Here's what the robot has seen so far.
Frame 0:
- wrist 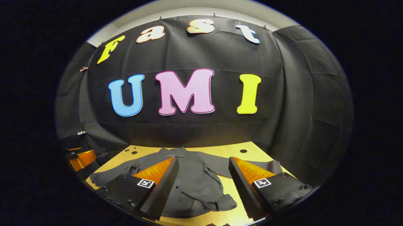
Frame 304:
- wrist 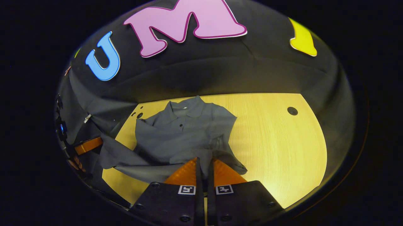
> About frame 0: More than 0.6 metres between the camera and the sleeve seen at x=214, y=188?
No.
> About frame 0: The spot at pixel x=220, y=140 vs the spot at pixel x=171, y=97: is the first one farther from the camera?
Yes.
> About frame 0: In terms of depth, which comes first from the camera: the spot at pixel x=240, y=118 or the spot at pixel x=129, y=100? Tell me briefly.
It looks like the spot at pixel x=129, y=100 is nearer.
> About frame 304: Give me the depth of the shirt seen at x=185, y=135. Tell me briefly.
Close to 0.363 metres.
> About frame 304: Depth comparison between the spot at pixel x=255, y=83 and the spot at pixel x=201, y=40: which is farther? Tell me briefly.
That's the spot at pixel x=255, y=83.
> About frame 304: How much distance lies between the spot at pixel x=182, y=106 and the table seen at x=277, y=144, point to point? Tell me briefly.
Straight line: 0.483 metres.
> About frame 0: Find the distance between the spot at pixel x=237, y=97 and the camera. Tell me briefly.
0.690 metres from the camera.
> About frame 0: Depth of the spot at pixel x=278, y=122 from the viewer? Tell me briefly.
Maybe 0.774 metres.
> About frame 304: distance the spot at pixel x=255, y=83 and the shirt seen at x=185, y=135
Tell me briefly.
~0.406 metres
